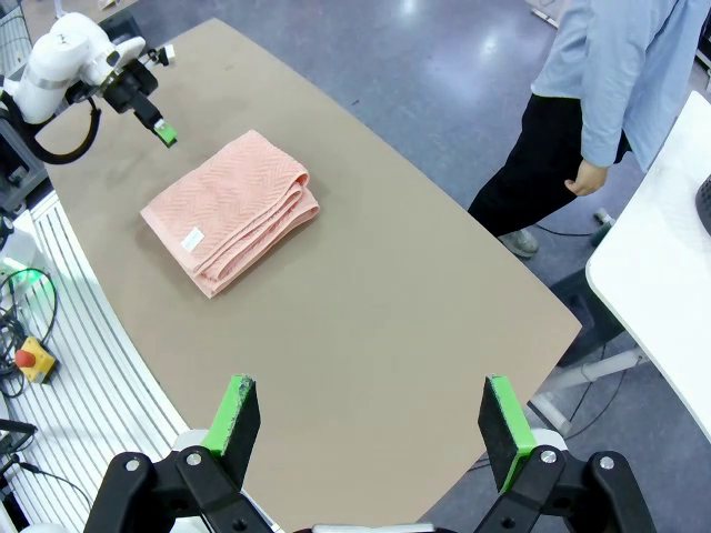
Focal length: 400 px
How far off is the point at 112,22 from whoever took this picture? Answer in a sentence. -> I'd estimate 1.68 metres.
Please compare the point at 668,400 and the point at 573,302 and say which is nearer to the camera. Tell me briefly. -> Closer: the point at 573,302
depth from camera for the point at 133,374
Tell me briefly. -> 0.72 metres from the camera.
How much is the distance from the point at 573,302 to the point at 133,374? Answer in a sentence. -> They're about 1.31 metres apart.
The point at 608,20 — depth? Answer in a sentence. -> The point at 608,20 sits about 0.52 metres away.
